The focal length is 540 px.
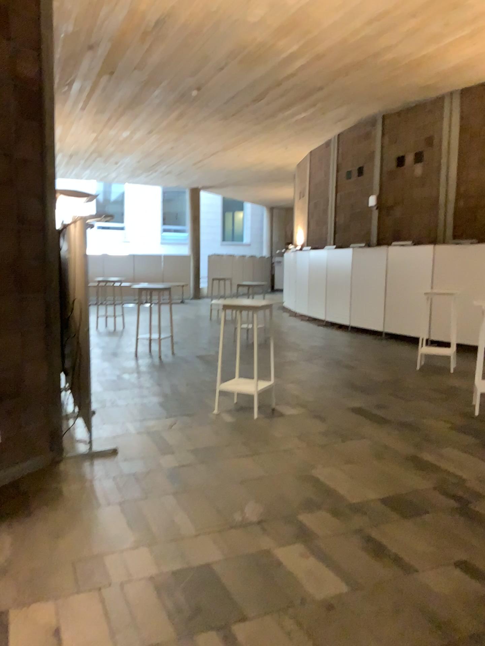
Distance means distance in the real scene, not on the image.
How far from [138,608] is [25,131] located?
320cm

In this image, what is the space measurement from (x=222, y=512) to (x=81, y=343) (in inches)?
77.5

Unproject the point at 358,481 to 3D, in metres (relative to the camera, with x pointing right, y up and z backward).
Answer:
(0.84, -1.19, -3.85)

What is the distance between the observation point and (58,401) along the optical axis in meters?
4.34

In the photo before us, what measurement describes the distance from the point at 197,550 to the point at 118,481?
1.08m

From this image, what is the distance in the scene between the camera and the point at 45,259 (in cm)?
408

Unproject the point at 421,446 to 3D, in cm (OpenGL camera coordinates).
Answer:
(154, -111, -457)

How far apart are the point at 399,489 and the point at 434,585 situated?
3.67 feet

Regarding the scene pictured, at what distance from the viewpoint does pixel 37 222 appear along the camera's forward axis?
398cm

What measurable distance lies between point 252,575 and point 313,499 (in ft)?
3.16

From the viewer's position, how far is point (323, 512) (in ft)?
11.1

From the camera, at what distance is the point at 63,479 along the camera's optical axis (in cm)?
384

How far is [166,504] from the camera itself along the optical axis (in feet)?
11.3

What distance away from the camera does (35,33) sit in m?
3.81

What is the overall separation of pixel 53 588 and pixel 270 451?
2193 millimetres

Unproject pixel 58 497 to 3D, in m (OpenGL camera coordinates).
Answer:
(-1.21, -1.20, -3.55)

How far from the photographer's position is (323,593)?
255 cm

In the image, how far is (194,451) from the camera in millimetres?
4418
